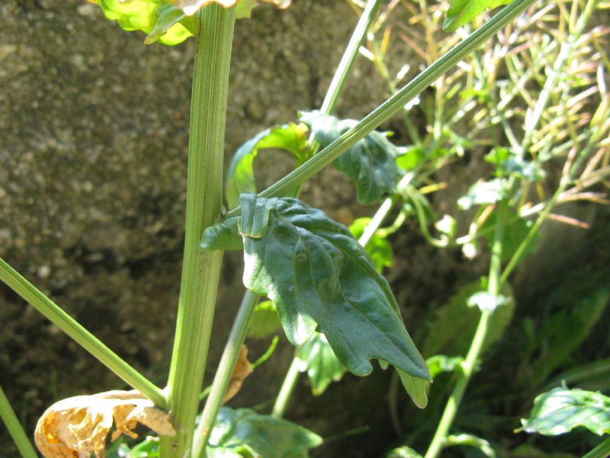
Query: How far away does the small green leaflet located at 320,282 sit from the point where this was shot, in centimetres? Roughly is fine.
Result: The distance from the camera to the small green leaflet located at 320,282 is 23 cm.
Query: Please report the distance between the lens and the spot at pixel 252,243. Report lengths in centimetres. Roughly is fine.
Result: The spot at pixel 252,243 has a depth from the camera of 22 cm.
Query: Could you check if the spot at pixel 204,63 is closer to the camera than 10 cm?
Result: no
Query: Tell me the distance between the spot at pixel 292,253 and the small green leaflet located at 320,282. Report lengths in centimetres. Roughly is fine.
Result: The spot at pixel 292,253 and the small green leaflet located at 320,282 sit about 1 cm from each other.
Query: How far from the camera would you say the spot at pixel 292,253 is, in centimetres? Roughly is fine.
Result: From the lens, the spot at pixel 292,253 is about 23 cm away.
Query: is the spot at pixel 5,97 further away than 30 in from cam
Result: no
